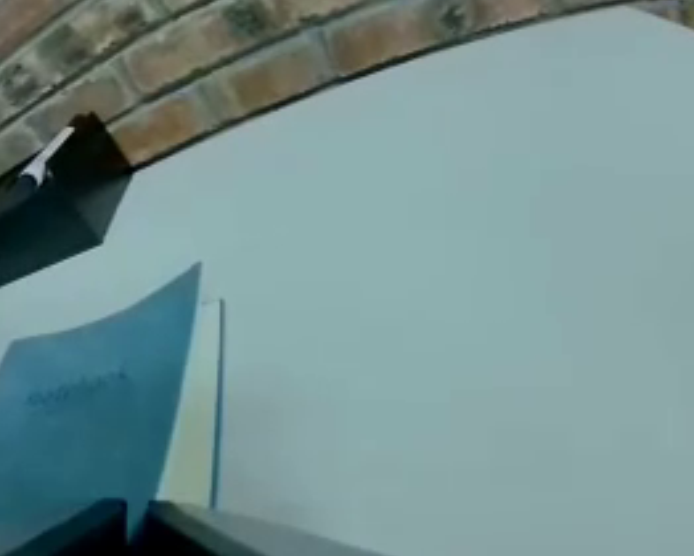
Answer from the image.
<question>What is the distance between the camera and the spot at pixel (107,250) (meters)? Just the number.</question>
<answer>0.275</answer>
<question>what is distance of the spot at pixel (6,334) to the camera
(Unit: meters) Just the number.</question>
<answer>0.223</answer>
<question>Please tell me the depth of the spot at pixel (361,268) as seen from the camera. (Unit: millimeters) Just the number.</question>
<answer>197</answer>
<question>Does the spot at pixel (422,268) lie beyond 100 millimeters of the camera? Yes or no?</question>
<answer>Yes.</answer>
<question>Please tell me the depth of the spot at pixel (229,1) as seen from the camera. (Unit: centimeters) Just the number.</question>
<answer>31.9</answer>
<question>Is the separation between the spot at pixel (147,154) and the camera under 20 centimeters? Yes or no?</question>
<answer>No.</answer>
